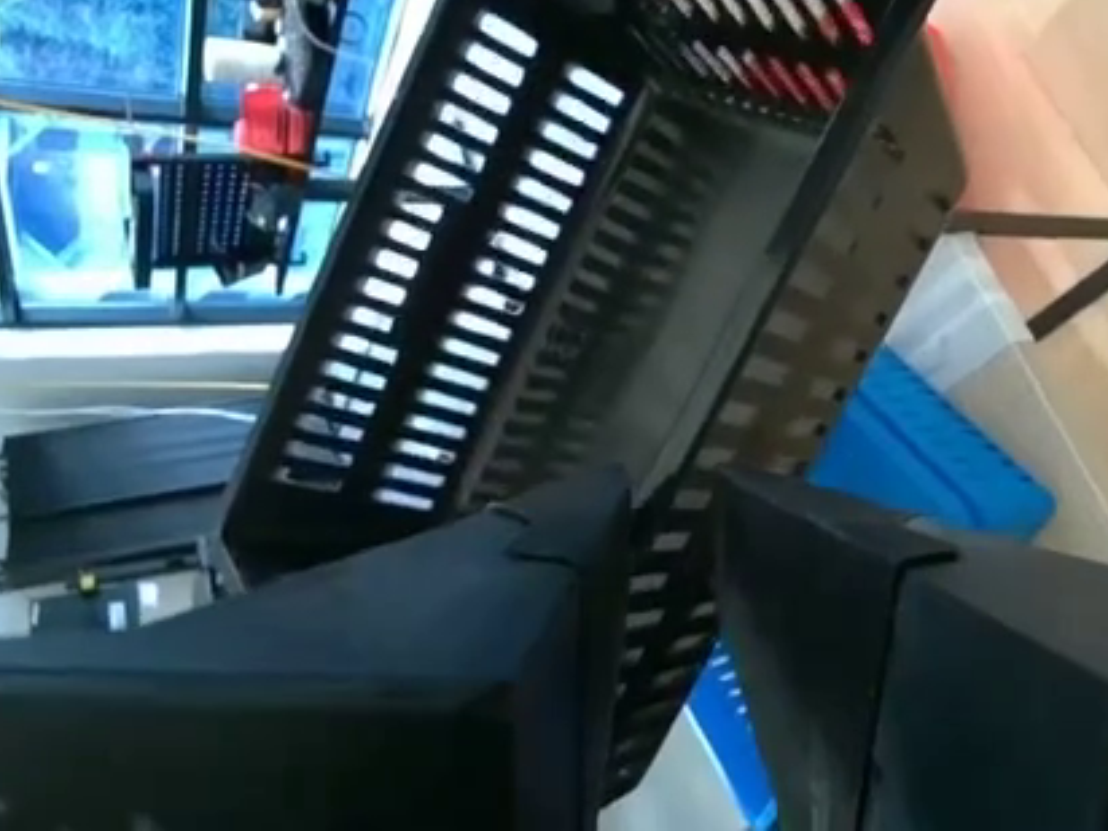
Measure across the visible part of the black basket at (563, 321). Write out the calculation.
True size ≈ 12.9 cm
Opposite edges: (376, 146), (839, 398)
Size in pixels = √((839 - 376)² + (398 - 146)²) = 527 px
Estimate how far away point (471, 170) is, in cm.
23.4
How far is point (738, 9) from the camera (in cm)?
19.1
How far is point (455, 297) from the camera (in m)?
0.25
